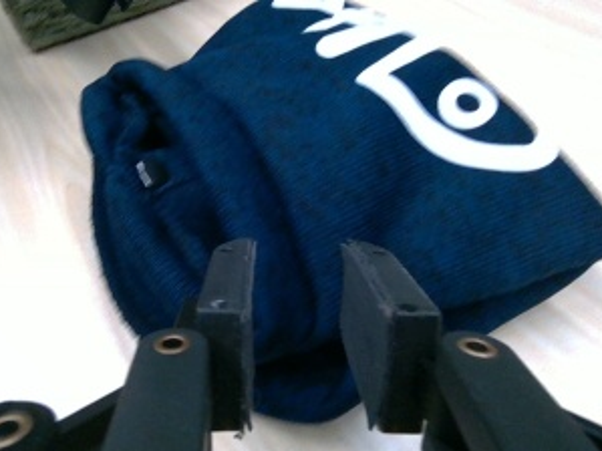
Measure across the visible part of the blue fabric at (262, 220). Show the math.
True size ≈ 16.9 cm
Endpoints: (118, 301), (492, 92)
Size in pixels = sqrt((492 - 118)^2 + (301 - 92)^2) = 428 px
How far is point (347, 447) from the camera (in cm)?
15.2
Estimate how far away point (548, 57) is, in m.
0.270
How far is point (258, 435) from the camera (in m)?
0.156
